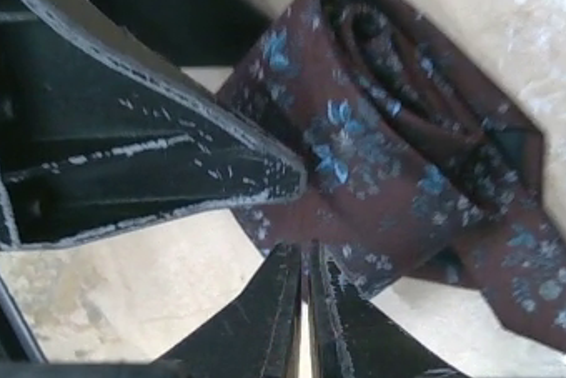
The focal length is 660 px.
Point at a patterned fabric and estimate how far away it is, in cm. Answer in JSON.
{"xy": [422, 155], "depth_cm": 18.8}
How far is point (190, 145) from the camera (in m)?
0.17
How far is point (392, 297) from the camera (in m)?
0.25
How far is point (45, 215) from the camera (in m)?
0.18
